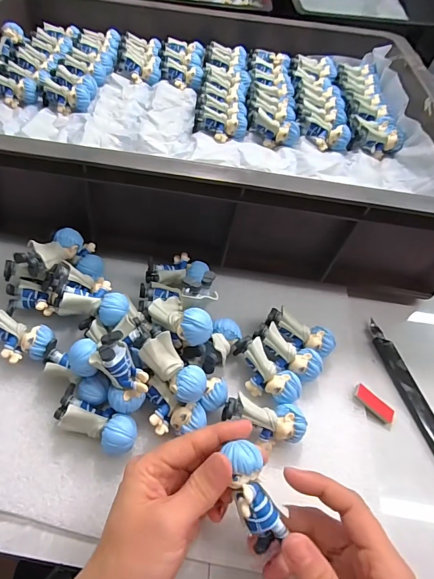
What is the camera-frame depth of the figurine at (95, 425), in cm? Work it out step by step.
Edge pixels: (59, 405), (135, 443)
Physical span parallel to the image plane ≈ 6.4 cm
Span in the image = √((135 - 59)² + (443 - 405)²) = 85 px
Focal length ≈ 370 px
Depth = focal length × physical span / span in the image = 370 × 6.4 / 85 = 27.9 cm
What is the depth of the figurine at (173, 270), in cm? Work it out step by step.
Edge pixels: (147, 266), (209, 271)
Physical span parallel to the image plane ≈ 6.3 cm
Span in the image = √((209 - 147)² + (271 - 266)²) = 62 px
Depth = focal length × physical span / span in the image = 370 × 6.3 / 62 = 37.6 cm
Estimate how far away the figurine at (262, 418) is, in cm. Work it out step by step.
Edge pixels: (222, 410), (306, 429)
Physical span parallel to the image plane ≈ 6.7 cm
Span in the image = √((306 - 222)² + (429 - 410)²) = 86 px
Depth = focal length × physical span / span in the image = 370 × 6.7 / 86 = 28.8 cm
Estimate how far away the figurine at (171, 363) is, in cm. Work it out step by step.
Edge pixels: (147, 339), (200, 399)
Physical span parallel to the image plane ≈ 6.1 cm
Span in the image = √((200 - 147)² + (399 - 339)²) = 80 px
Depth = focal length × physical span / span in the image = 370 × 6.1 / 80 = 28.2 cm
